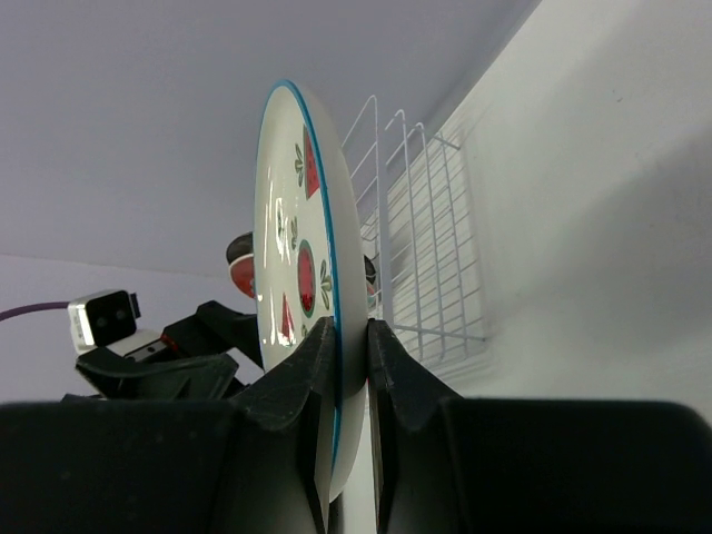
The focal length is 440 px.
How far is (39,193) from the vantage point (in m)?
0.726

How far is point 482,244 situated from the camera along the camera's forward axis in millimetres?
450

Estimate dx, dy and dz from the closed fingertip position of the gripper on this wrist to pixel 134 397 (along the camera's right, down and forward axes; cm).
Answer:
(-15.0, 7.0, 15.0)

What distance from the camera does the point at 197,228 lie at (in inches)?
33.02

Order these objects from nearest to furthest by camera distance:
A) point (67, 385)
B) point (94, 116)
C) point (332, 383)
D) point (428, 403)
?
point (428, 403)
point (332, 383)
point (94, 116)
point (67, 385)

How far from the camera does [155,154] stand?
2.135ft

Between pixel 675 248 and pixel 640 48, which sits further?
pixel 640 48

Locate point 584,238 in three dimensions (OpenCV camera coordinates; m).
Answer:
(0.176, -0.020, 0.330)

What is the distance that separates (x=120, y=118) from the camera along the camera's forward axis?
587 mm

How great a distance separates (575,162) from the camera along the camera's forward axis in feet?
1.140

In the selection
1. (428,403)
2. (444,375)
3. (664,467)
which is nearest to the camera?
(664,467)

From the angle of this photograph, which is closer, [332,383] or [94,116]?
[332,383]

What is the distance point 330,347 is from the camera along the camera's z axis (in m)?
0.114

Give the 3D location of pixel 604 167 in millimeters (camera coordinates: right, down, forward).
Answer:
(187, -73, 323)

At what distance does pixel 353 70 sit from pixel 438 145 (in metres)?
0.142

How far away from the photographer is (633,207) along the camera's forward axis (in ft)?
0.970

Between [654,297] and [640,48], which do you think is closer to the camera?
[654,297]

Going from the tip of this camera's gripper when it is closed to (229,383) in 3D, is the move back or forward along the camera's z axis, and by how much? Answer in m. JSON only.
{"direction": "forward", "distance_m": 0.128}

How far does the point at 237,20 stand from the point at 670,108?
0.413 metres

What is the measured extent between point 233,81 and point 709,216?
1.638 ft

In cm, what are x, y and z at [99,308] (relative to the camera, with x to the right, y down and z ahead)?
(-20.6, 3.5, 35.4)

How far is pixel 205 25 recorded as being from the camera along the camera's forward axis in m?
0.472

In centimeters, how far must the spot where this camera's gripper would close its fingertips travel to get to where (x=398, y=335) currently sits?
45.2

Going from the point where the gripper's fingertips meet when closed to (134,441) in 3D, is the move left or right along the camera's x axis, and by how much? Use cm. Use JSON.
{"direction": "left", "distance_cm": 1.6}

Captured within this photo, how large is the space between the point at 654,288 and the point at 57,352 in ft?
3.212

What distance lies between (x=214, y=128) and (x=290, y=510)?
62.0 centimetres

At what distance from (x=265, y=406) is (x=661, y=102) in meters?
0.335
